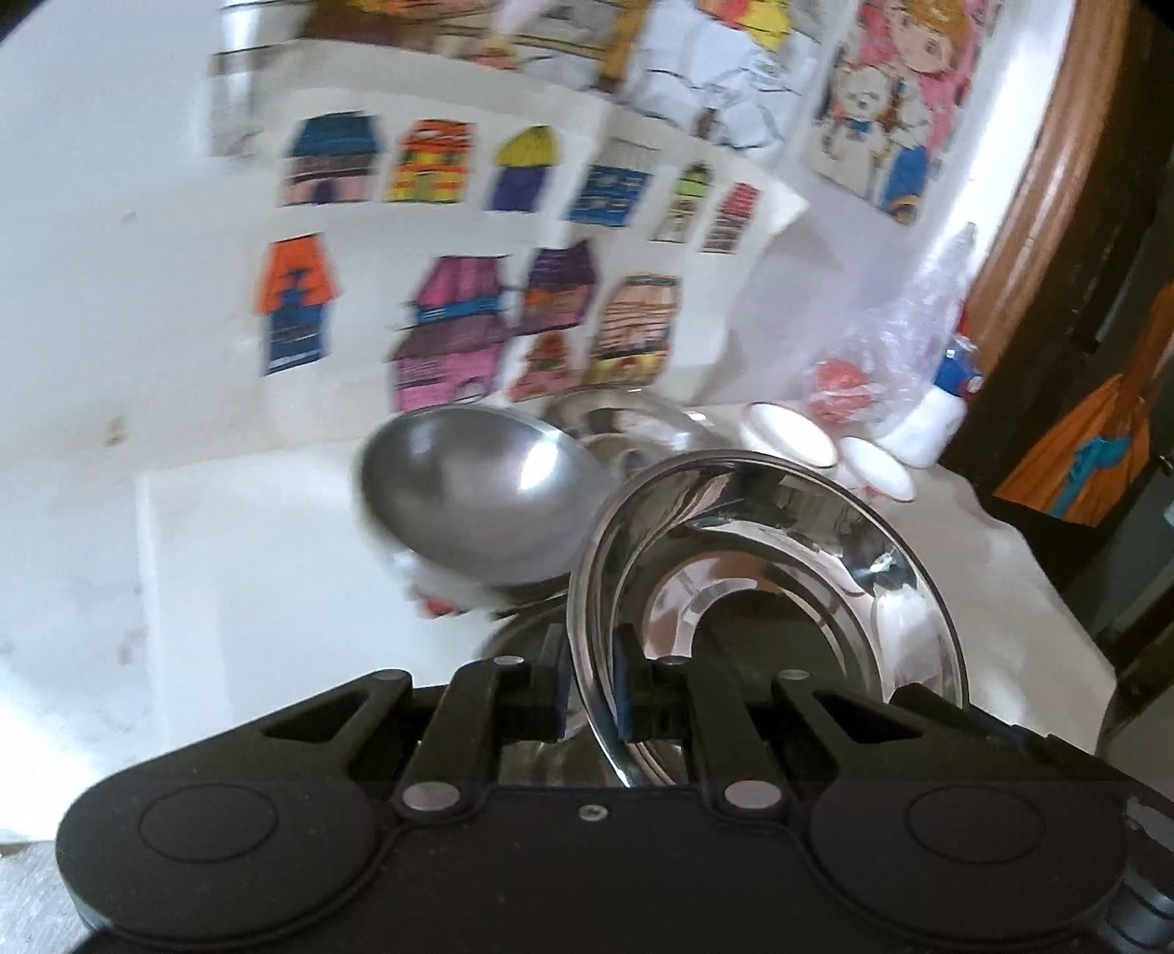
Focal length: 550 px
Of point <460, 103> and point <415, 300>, point <460, 103> is higher.
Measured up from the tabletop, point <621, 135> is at 0.203 meters.
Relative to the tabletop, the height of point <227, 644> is 0.000 meters.
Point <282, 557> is 0.000 meters above the tabletop.
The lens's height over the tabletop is 0.220 meters.
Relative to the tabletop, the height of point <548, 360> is 0.043 meters.
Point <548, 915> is 0.164 meters above the tabletop.
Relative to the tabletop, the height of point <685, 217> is 0.157 meters.
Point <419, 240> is 0.125 meters above the tabletop.
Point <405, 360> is 0.049 meters above the tabletop.
